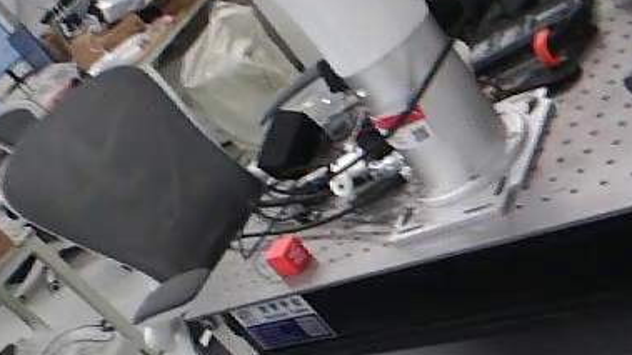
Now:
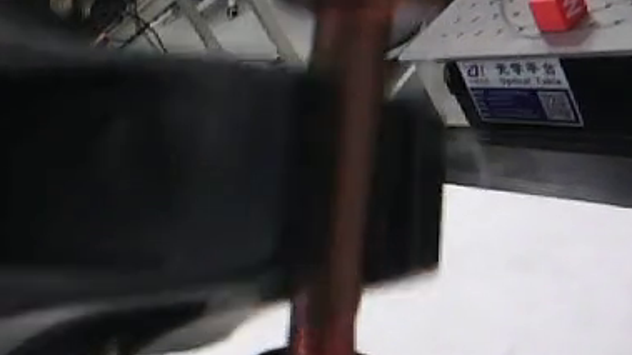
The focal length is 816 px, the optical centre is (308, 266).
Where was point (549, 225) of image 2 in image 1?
out of view
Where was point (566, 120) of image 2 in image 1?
[323, 335]
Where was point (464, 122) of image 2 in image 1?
[254, 353]
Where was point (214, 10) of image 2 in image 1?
[32, 291]
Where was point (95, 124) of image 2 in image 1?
moved
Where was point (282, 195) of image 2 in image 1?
moved
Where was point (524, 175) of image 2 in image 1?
out of view
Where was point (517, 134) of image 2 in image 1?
out of view
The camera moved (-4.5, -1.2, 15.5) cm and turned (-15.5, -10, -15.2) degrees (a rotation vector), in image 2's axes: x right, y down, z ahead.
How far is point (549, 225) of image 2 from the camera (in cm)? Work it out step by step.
In image 1: out of view, so can't triangulate
Depth ≈ 60.9 cm
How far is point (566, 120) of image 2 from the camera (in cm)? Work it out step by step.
In image 1: (323, 335)
Lens distortion: small
Corrected for the turn = (323, 335) rotated by (15.5, 10, 15.2) degrees = (478, 135)
Shift in x = 478 - 566 = -88 px
Pixels from centre = 478 - 308 = 170 px
Depth = (focal length · move right - pixels from centre · move ahead) / shift = (816 · (-4.5) - 170 · 15.5) / (-88) = (-3672 - 2635) / (-88) = -6307 / (-88) = 71.7 cm
